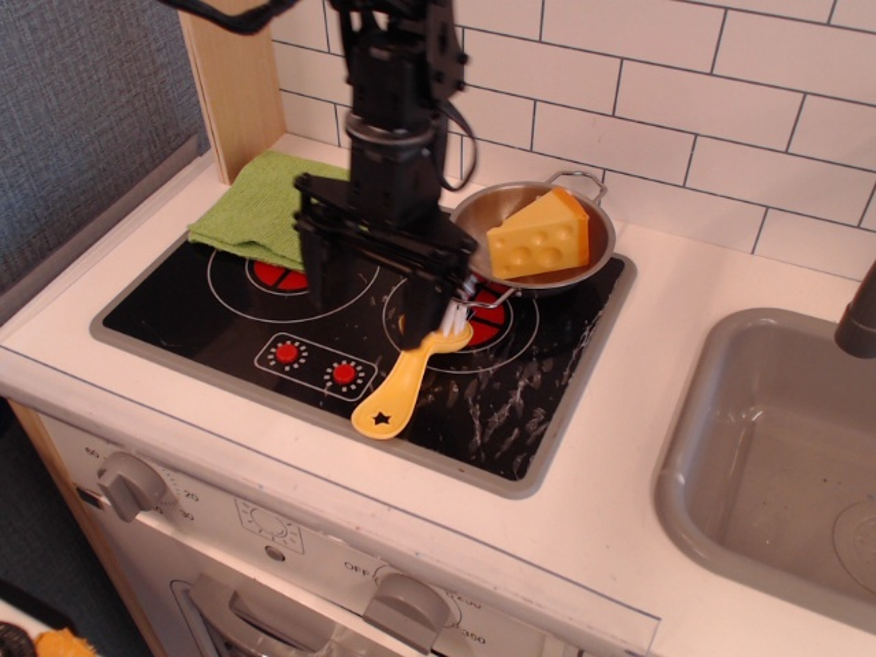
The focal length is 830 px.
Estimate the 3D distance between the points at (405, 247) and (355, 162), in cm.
5.2
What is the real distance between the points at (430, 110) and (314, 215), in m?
0.090
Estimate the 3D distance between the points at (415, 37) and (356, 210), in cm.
8.3
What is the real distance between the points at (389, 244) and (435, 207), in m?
0.029
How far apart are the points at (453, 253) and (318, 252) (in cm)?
7.1
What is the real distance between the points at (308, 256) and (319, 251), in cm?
0.9
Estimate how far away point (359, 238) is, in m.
0.412
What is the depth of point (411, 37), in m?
0.364
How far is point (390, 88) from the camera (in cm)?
35.1
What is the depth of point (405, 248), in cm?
40.9
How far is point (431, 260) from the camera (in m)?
0.394
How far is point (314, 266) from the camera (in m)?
0.425
